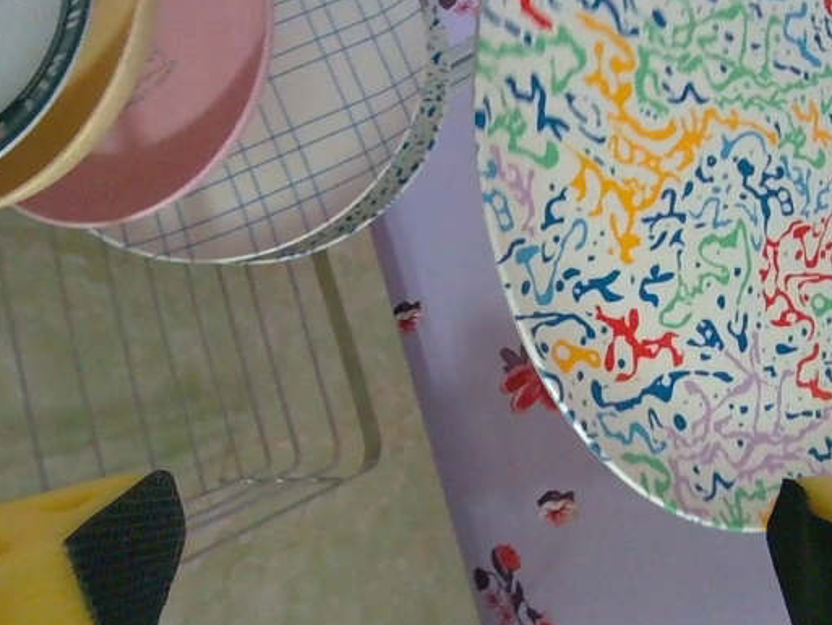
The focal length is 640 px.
Input: Does moving the dish rack at pixel column 102, row 361 to the image centre require decreasing its x-coordinate?
Output: No.
Input: If this image were projected onto a see-through screen, is the dish rack at pixel column 102, row 361 on the right or left for viewers on the projector's side?
Output: Left.
